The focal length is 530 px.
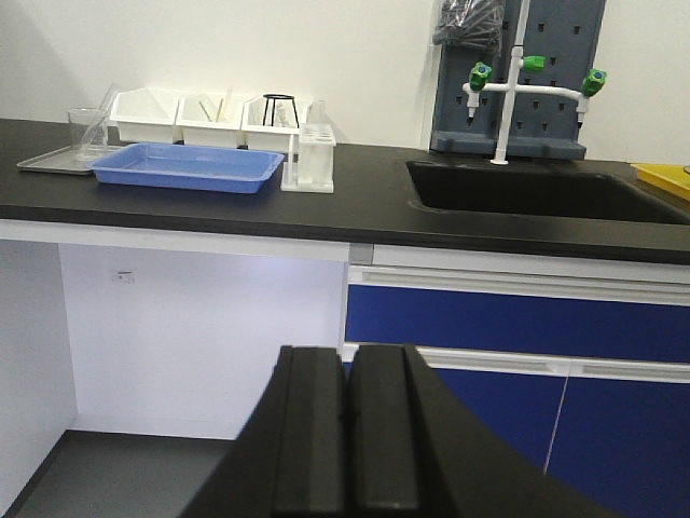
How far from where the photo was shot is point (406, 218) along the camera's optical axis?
902 millimetres

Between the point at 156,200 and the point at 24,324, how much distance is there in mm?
497

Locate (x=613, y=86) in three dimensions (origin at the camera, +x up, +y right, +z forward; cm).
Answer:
(43.3, 74.1, 147.9)

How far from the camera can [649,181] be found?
50.05 inches

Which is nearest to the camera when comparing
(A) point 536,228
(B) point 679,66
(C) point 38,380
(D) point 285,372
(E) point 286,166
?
(D) point 285,372

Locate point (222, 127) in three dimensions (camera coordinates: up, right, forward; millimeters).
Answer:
(283, -302, 1307)

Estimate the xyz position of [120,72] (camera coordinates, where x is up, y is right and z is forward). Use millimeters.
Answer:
(477, -630, 1494)

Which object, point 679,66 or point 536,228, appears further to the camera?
point 679,66

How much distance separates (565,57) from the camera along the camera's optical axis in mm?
1431

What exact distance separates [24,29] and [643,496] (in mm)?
1854

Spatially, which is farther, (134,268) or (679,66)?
(679,66)

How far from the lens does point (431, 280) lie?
0.88 metres

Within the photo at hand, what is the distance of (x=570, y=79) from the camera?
1.45 metres

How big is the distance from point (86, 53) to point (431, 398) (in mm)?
1657

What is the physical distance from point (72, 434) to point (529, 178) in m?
1.38

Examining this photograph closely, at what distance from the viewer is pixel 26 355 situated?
3.794 feet

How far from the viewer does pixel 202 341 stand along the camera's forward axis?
1.34 meters

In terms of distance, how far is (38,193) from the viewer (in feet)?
2.93

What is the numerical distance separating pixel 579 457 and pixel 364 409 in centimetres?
106.6

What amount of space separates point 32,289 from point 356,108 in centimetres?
93.0

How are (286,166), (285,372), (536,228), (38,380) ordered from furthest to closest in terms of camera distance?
(38,380)
(286,166)
(536,228)
(285,372)

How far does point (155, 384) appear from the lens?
4.549 feet

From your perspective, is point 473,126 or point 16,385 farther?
point 473,126
